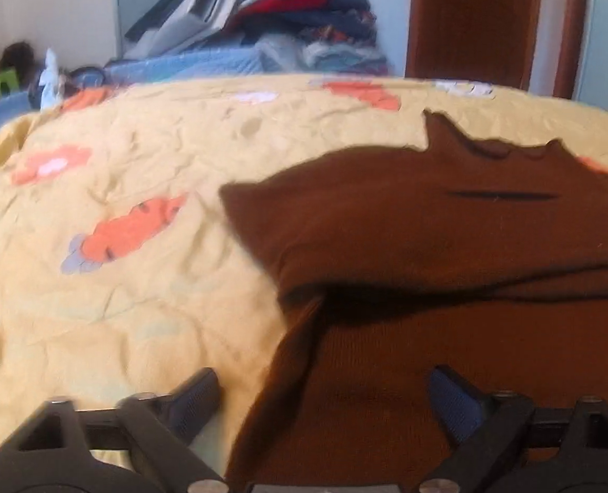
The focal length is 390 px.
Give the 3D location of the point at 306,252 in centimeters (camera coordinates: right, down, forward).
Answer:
(0.1, 0.3, 18.6)

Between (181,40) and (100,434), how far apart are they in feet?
5.608

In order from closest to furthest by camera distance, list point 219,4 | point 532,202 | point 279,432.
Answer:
point 279,432, point 532,202, point 219,4

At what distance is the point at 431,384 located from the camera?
13.5 cm

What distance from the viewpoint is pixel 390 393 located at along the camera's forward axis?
0.141m

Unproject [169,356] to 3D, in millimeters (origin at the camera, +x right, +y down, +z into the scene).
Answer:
(-59, 47, 159)

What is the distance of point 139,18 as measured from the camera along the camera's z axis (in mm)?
1794

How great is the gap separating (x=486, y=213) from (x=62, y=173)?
0.361m

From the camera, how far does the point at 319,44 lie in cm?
165.1

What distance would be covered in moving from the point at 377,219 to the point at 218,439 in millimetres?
138

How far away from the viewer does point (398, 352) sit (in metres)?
0.157

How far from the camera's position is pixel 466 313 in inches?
6.83

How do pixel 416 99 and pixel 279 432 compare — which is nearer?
pixel 279 432

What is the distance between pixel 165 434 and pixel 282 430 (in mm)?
62

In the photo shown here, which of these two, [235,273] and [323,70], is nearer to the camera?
[235,273]

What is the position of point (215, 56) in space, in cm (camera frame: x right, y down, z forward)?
(-19.9, -42.4, 78.9)

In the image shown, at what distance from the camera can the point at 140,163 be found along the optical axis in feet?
1.054

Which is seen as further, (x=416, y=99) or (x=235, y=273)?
(x=416, y=99)

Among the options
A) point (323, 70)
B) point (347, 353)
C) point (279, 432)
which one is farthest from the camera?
point (323, 70)

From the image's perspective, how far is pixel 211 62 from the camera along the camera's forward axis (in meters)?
0.774

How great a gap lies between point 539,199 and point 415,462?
0.233 meters

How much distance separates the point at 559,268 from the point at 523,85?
235.3 cm

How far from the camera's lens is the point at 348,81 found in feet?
1.837
